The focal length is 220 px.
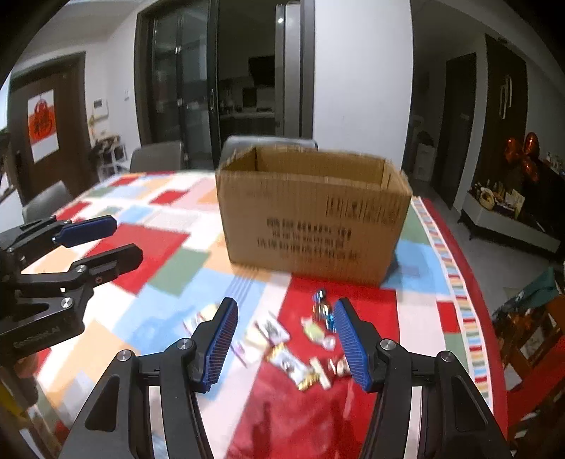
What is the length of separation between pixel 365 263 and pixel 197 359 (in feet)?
0.810

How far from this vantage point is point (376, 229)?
238mm

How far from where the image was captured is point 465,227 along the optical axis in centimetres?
182.1

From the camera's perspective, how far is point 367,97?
3.327ft

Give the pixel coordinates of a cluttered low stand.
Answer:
[529,335]

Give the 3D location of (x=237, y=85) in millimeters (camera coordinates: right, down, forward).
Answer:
(-843, -2744, 3001)

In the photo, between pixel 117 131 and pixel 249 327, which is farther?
pixel 117 131

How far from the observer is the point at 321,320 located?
249mm

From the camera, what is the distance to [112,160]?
149.5cm

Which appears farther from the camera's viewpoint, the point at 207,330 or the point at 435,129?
the point at 435,129

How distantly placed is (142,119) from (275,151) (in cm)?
193.5

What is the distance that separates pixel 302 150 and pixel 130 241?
399 millimetres

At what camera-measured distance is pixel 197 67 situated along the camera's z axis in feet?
3.837

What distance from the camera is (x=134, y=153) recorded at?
824mm

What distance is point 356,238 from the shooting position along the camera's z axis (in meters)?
0.253

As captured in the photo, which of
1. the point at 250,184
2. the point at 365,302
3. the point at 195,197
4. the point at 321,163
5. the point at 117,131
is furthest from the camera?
the point at 117,131

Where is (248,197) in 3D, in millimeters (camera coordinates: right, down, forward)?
(-44, -54, 253)
